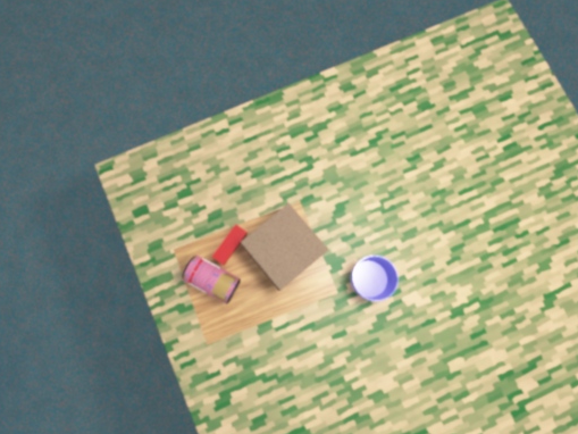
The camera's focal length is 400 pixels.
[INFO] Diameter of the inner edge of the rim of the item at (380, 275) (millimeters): 97
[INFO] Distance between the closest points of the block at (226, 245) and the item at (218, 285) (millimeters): 9
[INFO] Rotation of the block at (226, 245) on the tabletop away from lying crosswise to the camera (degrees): 55
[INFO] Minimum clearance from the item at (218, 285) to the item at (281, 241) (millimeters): 51
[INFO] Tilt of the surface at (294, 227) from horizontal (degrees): 0
